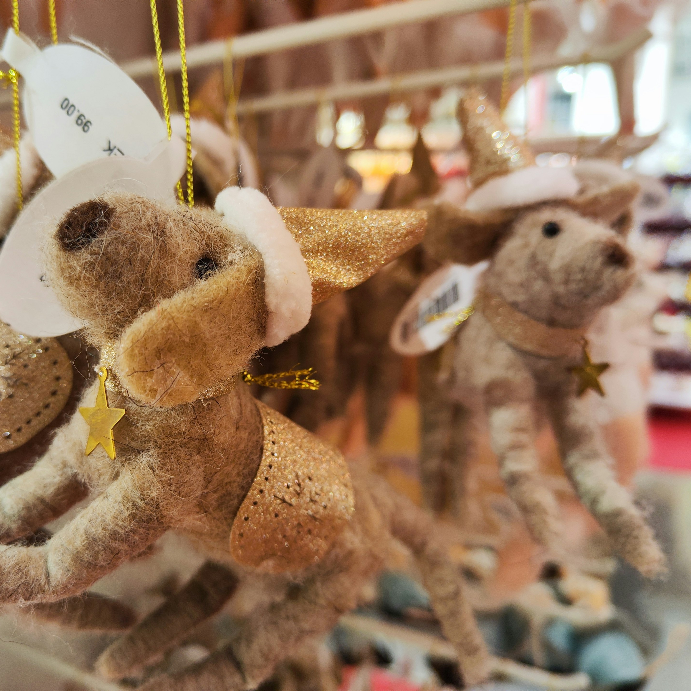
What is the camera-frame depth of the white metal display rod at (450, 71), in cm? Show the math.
Edges: (238, 113), (643, 42)
True size parallel to the image plane: about 17.1 cm
Size in the image = sqrt((643 - 238)^2 + (113 - 42)^2) = 411 px
Focal length: about 650 px
Depth = focal length * true size / size in the image = 650 * 17.1 / 411 = 27.0 cm
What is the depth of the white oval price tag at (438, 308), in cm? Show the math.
Edges: (482, 261), (409, 355)
True size parallel to the image plane: about 3.8 cm
Size in the image = sqrt((482 - 409)^2 + (355 - 261)^2) = 119 px
Depth = focal length * true size / size in the image = 650 * 3.8 / 119 = 20.8 cm
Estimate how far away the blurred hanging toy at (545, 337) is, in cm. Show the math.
Edges: (469, 93), (659, 572)
True size parallel to the image plane: about 14.0 cm
Size in the image = sqrt((659 - 469)^2 + (572 - 93)^2) = 515 px
Depth = focal length * true size / size in the image = 650 * 14.0 / 515 = 17.7 cm
